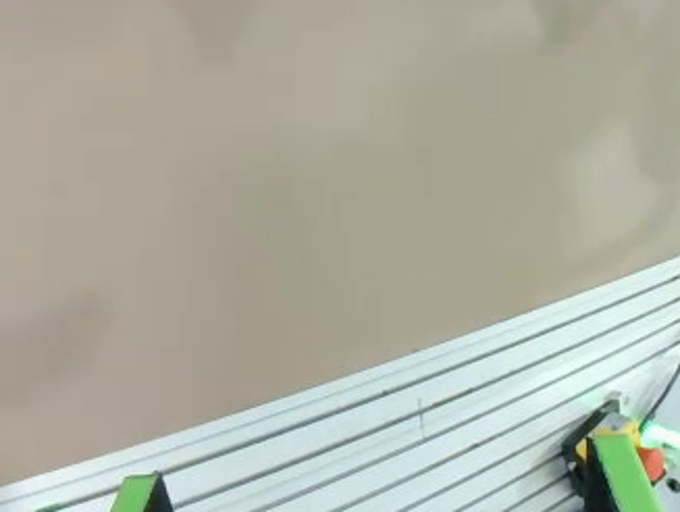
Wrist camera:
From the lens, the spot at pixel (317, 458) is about 63 centimetres away.
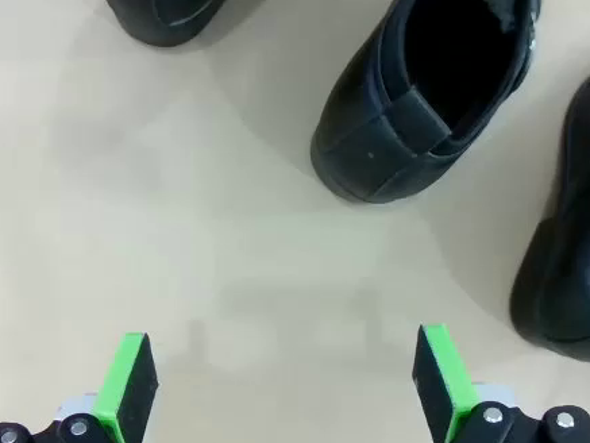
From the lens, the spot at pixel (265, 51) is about 28 centimetres away.
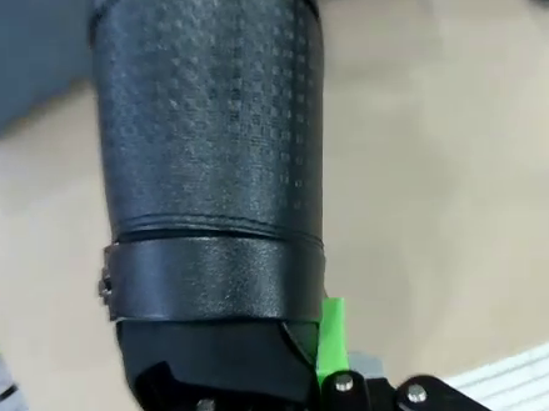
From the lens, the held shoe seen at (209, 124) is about 11 centimetres away.
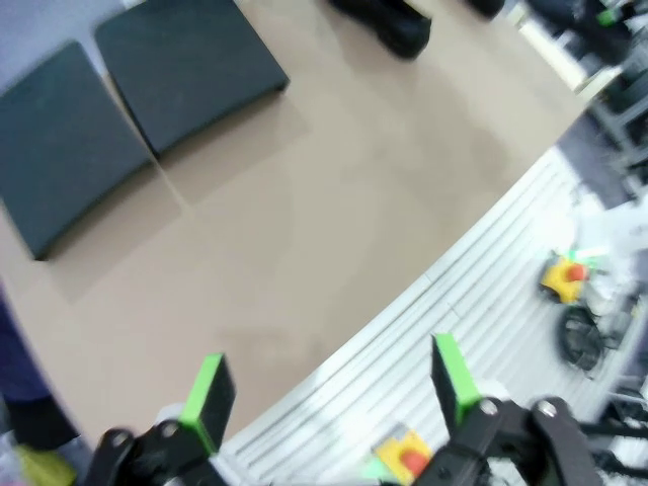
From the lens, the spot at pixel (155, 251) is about 47 centimetres away.
